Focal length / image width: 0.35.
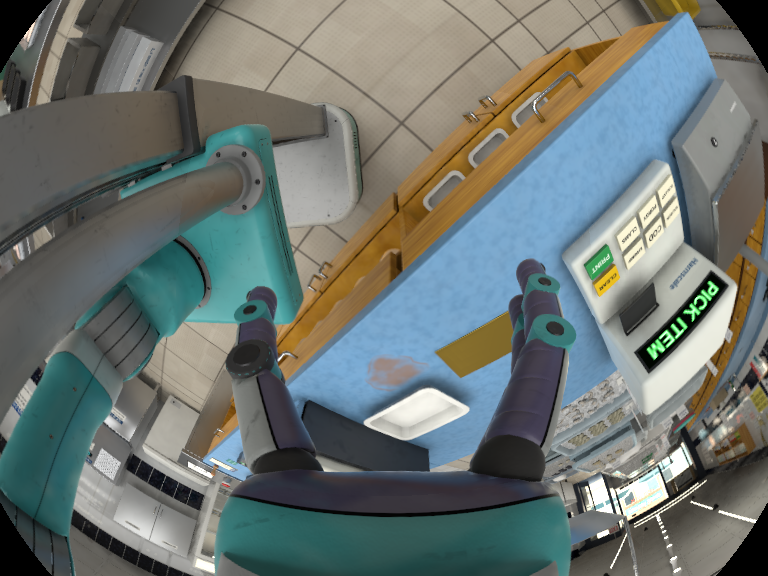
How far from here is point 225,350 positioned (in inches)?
71.03

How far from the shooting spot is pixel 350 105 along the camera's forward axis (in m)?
0.937

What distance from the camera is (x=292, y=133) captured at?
0.525 meters

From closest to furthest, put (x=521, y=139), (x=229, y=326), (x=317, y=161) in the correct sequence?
(x=521, y=139), (x=317, y=161), (x=229, y=326)

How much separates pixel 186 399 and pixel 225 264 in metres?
3.330

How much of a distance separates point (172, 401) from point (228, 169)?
3.547m

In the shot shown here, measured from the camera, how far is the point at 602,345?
449 millimetres

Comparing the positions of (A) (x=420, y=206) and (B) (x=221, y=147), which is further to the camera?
(A) (x=420, y=206)

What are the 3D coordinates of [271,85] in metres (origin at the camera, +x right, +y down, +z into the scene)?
(-0.504, -0.907, 0.868)

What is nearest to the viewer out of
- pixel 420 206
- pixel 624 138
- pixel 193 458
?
pixel 624 138

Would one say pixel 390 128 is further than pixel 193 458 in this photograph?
No

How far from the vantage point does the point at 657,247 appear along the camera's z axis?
27.4 centimetres

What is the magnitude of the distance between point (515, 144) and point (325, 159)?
68.5cm

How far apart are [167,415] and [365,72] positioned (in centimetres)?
372.3

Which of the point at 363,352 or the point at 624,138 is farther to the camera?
the point at 363,352

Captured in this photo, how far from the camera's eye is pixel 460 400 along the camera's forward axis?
540 mm

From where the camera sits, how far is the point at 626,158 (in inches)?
9.61

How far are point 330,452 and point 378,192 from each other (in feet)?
3.398

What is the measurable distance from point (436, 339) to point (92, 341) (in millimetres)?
497

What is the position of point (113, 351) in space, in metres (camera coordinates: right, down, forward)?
(-0.306, 0.072, 0.181)

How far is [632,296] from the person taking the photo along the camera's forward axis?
12.96 inches

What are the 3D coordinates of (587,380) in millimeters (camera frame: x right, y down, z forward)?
(530, 241, 518)

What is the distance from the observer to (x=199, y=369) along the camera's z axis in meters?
2.001
